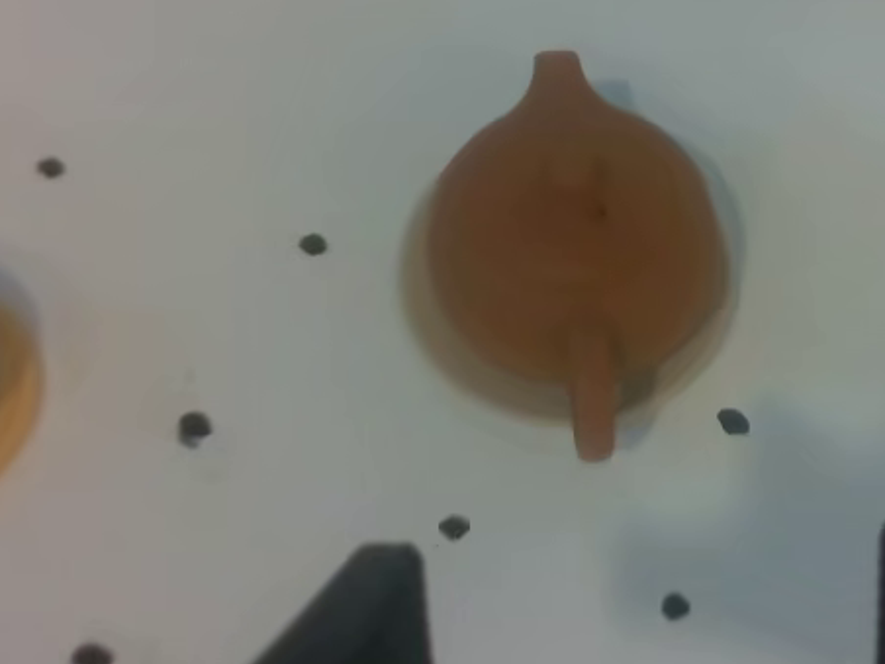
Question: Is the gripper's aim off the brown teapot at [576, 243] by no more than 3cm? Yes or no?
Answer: No

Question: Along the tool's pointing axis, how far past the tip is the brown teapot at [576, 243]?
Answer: 0.246m more.

